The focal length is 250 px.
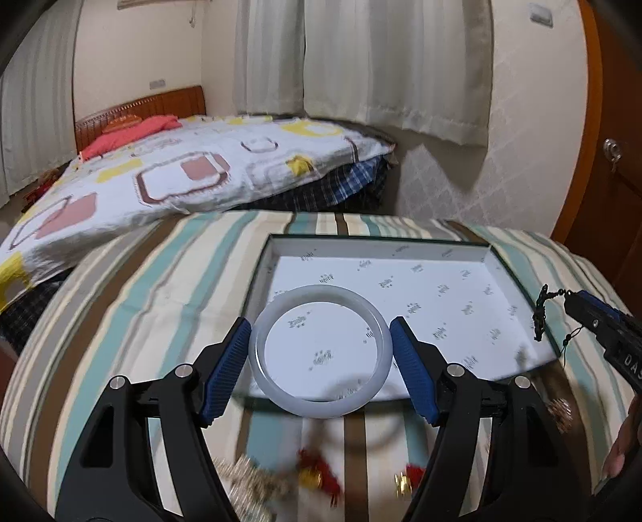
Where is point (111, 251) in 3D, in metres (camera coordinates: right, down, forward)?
(-0.383, -0.014, 0.332)

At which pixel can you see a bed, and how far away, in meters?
(180, 169), 0.560 meters

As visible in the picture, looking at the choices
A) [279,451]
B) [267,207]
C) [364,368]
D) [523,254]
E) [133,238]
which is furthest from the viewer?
[267,207]

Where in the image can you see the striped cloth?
[160, 301]

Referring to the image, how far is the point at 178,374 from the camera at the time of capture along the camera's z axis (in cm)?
6.5

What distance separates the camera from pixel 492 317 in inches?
9.60

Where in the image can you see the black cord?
[539,317]

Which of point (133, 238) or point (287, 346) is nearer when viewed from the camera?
point (287, 346)

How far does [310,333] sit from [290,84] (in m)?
1.251

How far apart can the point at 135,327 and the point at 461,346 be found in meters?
0.358

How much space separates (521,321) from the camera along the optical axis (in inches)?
9.01

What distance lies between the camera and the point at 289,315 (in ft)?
0.819

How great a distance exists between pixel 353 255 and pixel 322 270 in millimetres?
49

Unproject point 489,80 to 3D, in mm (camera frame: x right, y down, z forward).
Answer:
(550, -580, 502)

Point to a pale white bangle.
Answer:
(319, 408)

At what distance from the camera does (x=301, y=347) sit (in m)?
0.219

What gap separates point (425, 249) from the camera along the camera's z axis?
12.64 inches

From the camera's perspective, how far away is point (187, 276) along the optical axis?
0.289 metres

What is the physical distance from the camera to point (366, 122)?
82.6cm

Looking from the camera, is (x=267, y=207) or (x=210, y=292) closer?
(x=210, y=292)

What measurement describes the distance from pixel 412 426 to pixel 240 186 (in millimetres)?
601

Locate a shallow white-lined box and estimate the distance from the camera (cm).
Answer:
(473, 257), 32.5 cm
